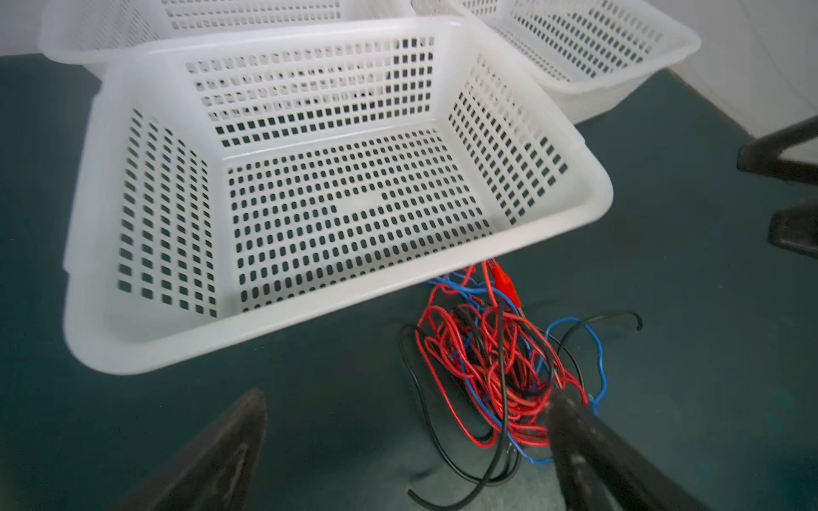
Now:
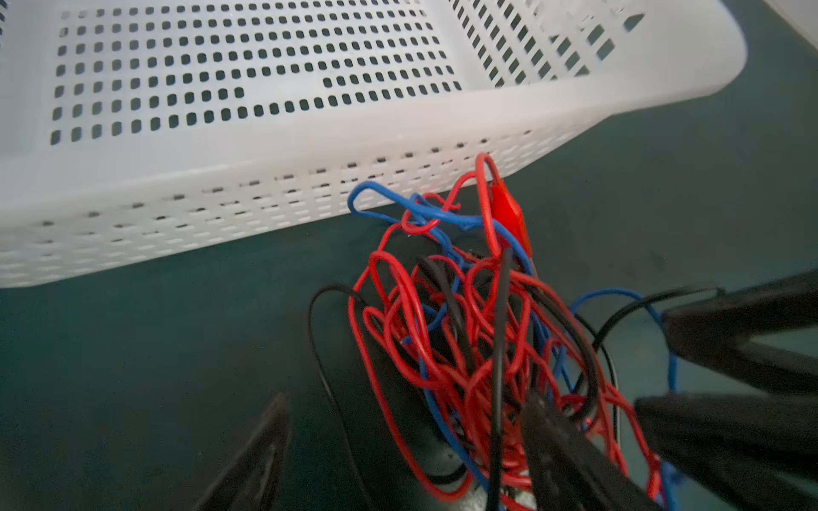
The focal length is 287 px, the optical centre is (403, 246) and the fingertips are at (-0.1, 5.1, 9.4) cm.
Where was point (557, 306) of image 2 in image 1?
[532, 331]
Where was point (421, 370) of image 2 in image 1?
[462, 369]
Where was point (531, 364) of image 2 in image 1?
[520, 362]
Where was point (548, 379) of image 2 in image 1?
[530, 370]
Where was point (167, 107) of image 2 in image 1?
[295, 222]
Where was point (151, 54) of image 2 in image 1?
[281, 190]
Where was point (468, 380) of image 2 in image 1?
[487, 372]
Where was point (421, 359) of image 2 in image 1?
[463, 363]
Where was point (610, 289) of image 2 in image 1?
[566, 318]
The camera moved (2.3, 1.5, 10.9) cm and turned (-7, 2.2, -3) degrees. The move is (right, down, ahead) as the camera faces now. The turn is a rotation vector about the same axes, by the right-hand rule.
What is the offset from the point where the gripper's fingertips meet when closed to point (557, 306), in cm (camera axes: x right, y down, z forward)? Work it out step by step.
Match in image 1: (532, 331)
Lens distortion: small
With the camera's turn undone = (532, 331) rotated by (7, -2.2, 3) degrees = (512, 299)
Disparity in x = 512 - 557 = -45 px
Pixels from centre = 512 - 403 = 109 px
Depth = (focal length * move right - pixels from centre * move ahead) / disparity = (287 * 2.3 - 109 * 10.9) / (-45) = (660.1 - 1188.1) / (-45) = -528 / (-45) = 11.7 cm
Right of the camera: about 6.2 cm
Down from the camera: about 2.3 cm
Offset = (right, down, depth) - fingertips = (6.2, 2.3, 11.7) - (-0.1, 5.1, 9.4) = (6.3, -2.8, 2.3) cm
Between the fingers? no
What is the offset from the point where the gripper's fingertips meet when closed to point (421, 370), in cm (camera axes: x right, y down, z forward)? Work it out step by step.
Match in image 1: (462, 369)
Lens distortion: small, but non-square pixels can throw off triangulation
Depth: about 11.2 cm
Right of the camera: about 0.7 cm
Down from the camera: about 4.5 cm
Offset = (right, down, depth) - fingertips = (0.7, 4.5, 11.2) - (-0.1, 5.1, 9.4) = (0.8, -0.6, 1.8) cm
Between the fingers? no
